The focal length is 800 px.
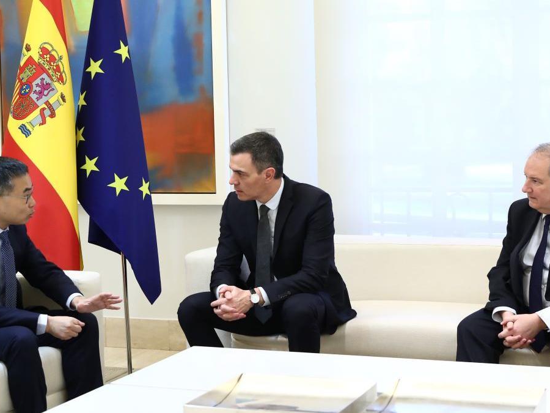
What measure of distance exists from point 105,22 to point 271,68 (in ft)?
3.65

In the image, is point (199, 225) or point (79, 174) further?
point (199, 225)

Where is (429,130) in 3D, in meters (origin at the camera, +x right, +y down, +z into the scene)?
(0.84, -0.41, 4.30)

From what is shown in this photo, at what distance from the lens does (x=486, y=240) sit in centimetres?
388

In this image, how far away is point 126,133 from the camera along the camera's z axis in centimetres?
372

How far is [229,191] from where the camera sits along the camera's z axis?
4615mm

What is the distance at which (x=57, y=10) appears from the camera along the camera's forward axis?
3929mm

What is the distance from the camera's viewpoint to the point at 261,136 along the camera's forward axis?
3448 mm

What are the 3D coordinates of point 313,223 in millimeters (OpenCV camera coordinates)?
(164, 73, 3415)

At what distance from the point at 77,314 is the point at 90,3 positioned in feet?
7.47

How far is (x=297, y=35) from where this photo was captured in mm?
4495

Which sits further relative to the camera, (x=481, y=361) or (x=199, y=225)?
(x=199, y=225)

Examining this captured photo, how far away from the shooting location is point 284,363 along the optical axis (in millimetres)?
2400

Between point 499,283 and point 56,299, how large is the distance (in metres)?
1.81

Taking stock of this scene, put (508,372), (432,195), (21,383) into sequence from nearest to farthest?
(508,372) → (21,383) → (432,195)

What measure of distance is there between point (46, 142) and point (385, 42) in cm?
187

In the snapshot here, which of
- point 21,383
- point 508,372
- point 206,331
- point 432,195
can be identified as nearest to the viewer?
point 508,372

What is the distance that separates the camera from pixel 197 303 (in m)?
3.42

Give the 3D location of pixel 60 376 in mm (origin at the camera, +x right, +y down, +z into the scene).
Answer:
(-844, 669, 3140)

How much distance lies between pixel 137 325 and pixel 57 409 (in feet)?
9.51

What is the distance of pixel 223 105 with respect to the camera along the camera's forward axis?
4572mm

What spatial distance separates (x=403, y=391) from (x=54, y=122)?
2582 mm

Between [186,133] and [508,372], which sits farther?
[186,133]
